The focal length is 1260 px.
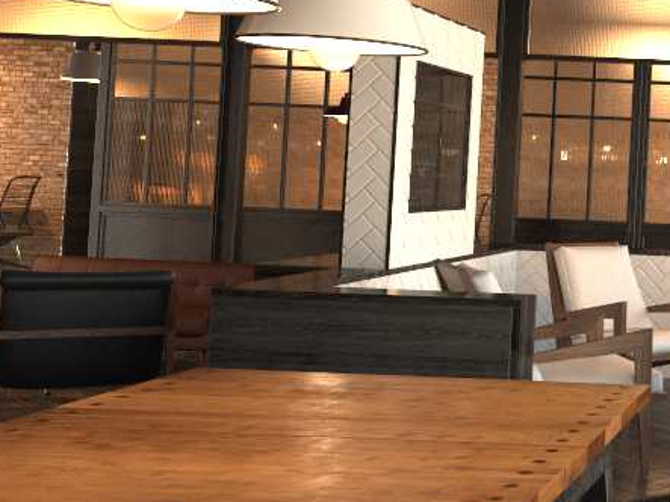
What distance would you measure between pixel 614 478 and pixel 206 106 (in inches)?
255

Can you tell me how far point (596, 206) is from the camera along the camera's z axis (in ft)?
33.2

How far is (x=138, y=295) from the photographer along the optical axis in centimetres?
678

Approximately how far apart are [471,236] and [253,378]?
14.0 feet

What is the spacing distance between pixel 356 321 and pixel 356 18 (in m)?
2.75

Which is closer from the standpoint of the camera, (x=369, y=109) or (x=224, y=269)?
(x=369, y=109)

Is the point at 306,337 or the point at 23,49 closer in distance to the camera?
the point at 306,337

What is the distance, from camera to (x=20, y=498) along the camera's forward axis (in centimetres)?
232

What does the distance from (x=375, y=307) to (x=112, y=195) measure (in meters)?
6.67

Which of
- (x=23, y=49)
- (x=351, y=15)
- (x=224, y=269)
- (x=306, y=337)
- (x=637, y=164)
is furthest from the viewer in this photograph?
(x=23, y=49)

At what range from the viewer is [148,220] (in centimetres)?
1149

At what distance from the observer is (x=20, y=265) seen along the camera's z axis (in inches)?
609

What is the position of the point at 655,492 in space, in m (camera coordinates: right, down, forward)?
(1.26, 1.03, 5.29)

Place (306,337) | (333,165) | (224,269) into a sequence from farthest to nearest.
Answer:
(333,165) > (224,269) > (306,337)

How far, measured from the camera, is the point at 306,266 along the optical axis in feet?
21.6

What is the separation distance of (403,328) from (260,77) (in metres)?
6.24

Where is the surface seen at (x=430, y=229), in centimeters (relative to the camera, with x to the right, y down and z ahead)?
(46, -10, 694)

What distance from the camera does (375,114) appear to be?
6.41m

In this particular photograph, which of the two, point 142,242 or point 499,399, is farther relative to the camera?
point 142,242

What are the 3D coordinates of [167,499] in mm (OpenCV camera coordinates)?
(-229, 380, 2260)

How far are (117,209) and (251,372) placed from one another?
8.17m

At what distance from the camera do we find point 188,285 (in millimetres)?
9396

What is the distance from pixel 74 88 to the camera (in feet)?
52.5
